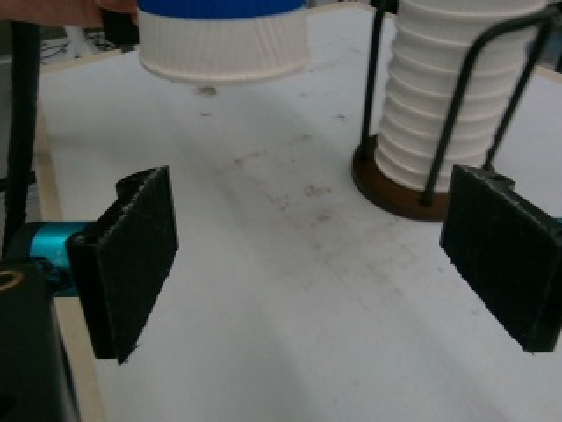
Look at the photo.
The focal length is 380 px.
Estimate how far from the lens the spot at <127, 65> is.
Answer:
About 49.0cm
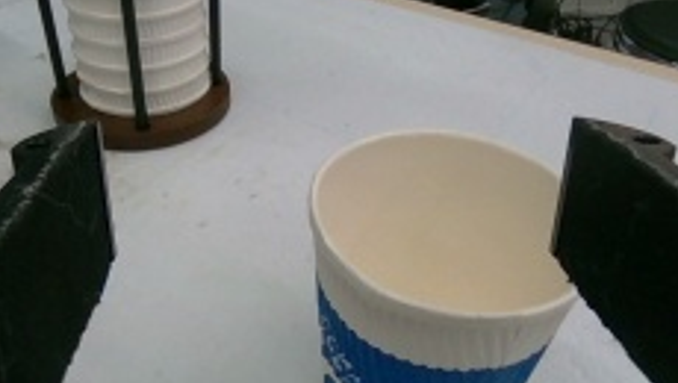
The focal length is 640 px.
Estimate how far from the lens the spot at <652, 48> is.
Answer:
About 107.3cm
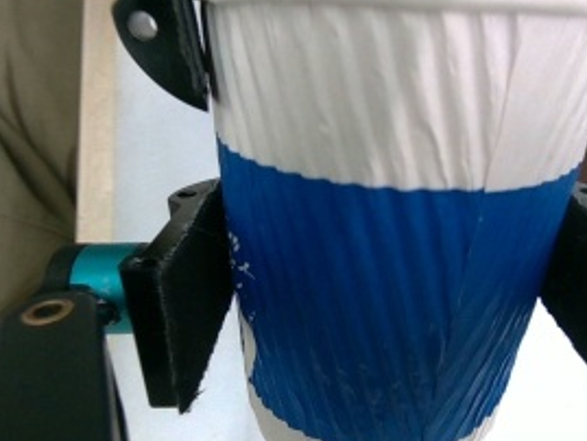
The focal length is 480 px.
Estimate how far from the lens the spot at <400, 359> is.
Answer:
About 7.1cm
